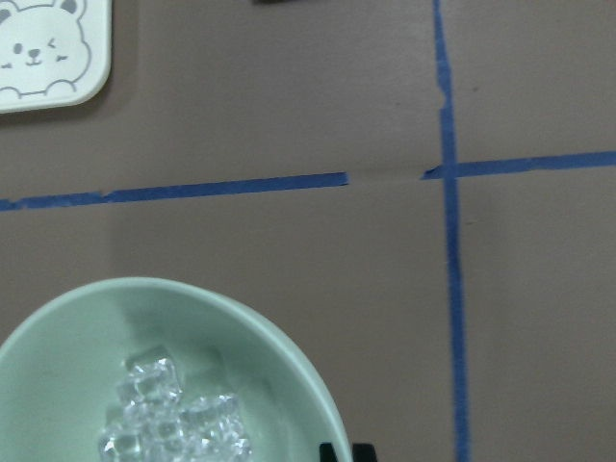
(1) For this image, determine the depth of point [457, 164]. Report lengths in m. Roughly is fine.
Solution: Approximately 0.32 m
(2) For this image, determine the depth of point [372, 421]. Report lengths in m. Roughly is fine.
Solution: Approximately 0.31 m
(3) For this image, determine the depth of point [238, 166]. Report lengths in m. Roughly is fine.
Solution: Approximately 0.34 m
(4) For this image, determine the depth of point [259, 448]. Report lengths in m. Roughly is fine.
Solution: Approximately 0.20 m
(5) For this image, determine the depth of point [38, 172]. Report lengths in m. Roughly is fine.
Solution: Approximately 0.36 m
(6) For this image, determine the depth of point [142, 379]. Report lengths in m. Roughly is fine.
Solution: Approximately 0.20 m
